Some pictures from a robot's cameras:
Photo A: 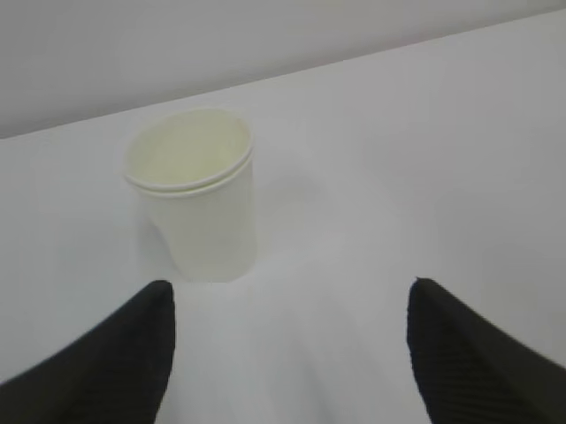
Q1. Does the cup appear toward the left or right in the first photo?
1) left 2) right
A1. 1

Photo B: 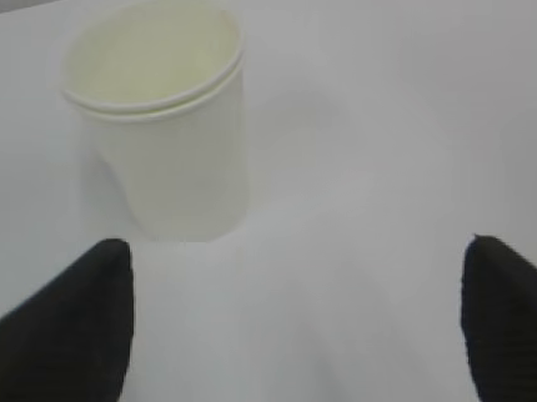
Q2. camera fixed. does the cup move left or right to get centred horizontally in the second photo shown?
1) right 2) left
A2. 1

